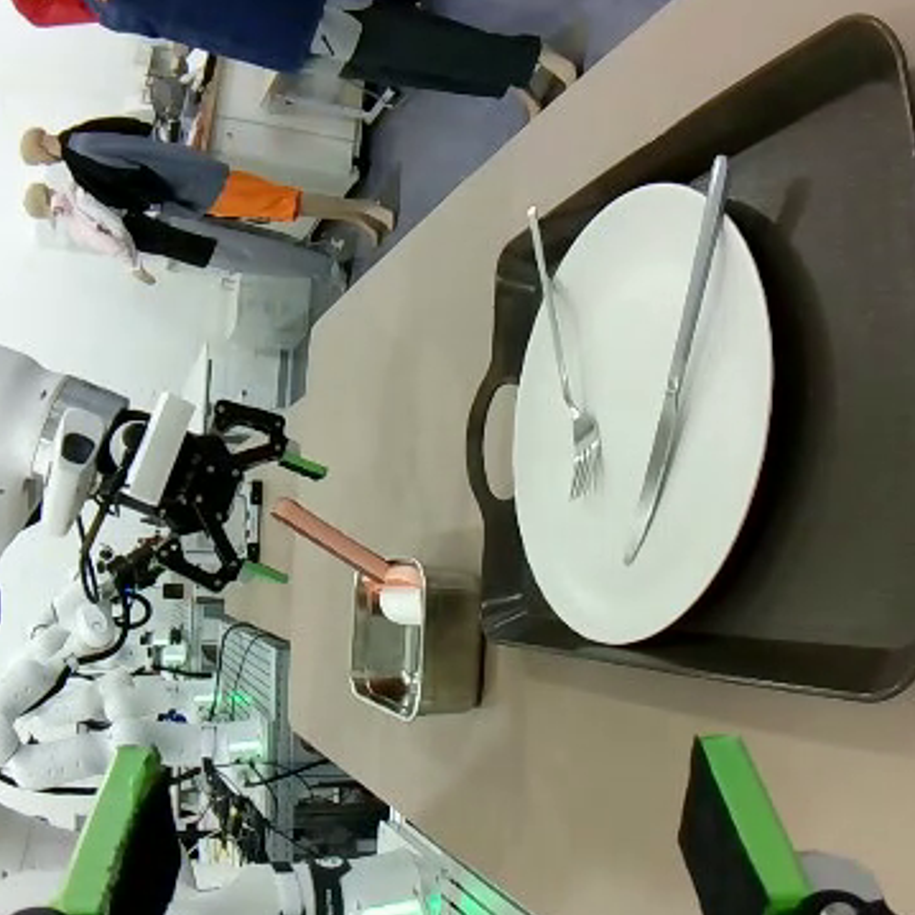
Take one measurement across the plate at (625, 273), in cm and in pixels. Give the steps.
Actual span ≈ 25.6 cm
Opposite edges: (609, 643), (675, 187)
Span in pixels = √((675 - 609)² + (643 - 187)²) = 461 px
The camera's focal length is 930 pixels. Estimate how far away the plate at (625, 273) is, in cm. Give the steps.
Distance from the camera = focal length × actual span / span in pixels = 930 × 25.6 / 461 = 51.6 cm
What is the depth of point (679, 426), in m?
0.471
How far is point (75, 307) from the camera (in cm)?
528.9
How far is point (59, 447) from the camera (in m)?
0.627
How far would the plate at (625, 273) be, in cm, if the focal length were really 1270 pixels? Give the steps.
Distance from the camera = focal length × actual span / span in pixels = 1270 × 25.6 / 461 = 70.5 cm
